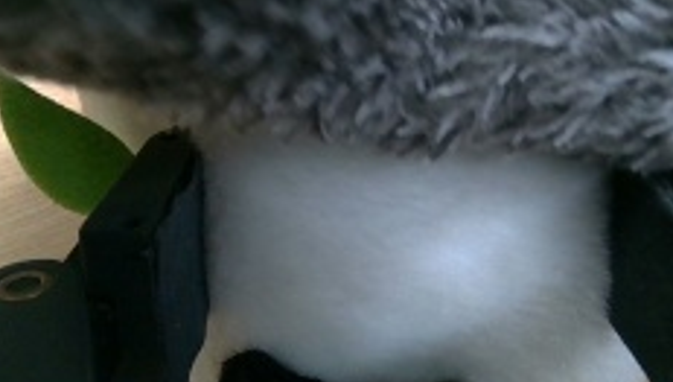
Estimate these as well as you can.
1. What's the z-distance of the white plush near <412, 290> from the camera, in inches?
2.9
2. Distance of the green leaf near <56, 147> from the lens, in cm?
11.0
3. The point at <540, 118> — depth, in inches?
2.7
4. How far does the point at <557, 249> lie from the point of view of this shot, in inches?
3.0
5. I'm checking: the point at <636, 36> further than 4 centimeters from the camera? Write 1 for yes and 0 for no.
1
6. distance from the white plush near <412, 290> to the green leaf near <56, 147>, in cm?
7.0
